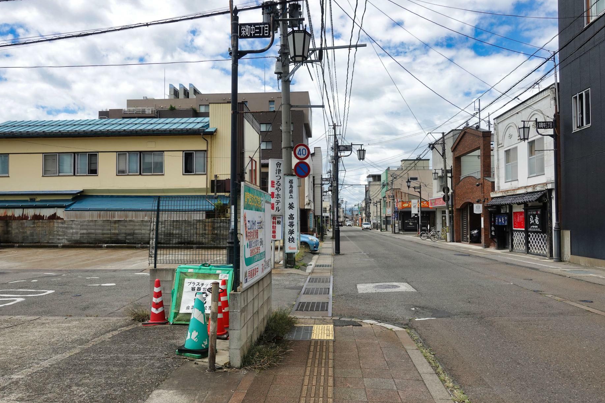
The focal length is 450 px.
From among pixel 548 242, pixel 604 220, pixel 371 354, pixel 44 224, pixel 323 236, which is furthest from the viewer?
pixel 323 236

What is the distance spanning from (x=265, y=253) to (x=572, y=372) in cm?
403

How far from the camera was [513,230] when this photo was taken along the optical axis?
2488 cm

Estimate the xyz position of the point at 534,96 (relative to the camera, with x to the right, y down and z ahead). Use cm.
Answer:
(1111, -502, 2155)

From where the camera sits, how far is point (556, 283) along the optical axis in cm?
1192

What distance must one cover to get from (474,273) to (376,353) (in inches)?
365

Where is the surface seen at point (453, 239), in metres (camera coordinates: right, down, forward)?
(12.51, 3.12, 37.09)

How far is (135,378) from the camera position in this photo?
4690 mm

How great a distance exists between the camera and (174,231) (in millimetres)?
8468

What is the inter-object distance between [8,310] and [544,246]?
21.5 m

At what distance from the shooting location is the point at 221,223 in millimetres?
9383

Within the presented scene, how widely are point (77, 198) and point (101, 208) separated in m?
2.58

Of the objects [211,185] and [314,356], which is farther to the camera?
[211,185]

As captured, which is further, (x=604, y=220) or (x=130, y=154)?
(x=130, y=154)

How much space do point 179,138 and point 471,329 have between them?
23.8 metres

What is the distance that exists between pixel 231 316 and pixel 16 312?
566cm

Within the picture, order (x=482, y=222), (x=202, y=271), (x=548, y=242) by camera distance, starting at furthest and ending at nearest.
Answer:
(x=482, y=222) > (x=548, y=242) > (x=202, y=271)

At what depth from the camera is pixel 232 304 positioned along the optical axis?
16.0ft

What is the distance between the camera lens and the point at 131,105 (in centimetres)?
6426

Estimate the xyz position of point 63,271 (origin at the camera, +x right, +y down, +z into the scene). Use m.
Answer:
(-8.06, 2.35, 14.91)

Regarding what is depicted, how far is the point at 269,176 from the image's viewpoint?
14.8m

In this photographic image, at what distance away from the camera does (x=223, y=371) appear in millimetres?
4930

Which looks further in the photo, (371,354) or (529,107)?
(529,107)
